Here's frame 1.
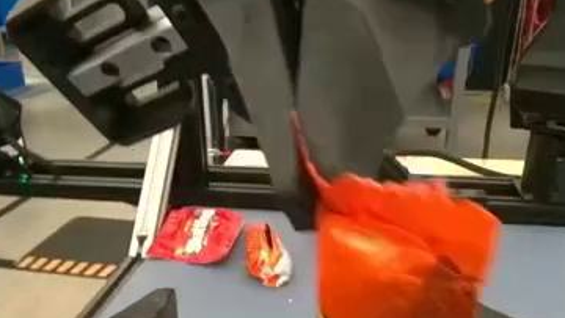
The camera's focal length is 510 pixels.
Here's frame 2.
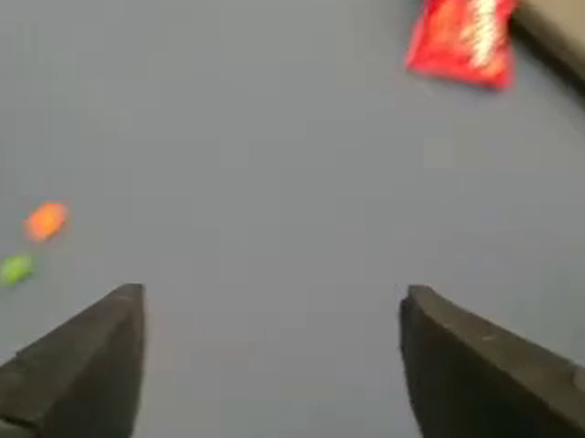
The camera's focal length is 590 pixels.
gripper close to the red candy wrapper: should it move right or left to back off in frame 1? right
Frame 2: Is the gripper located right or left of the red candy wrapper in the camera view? left
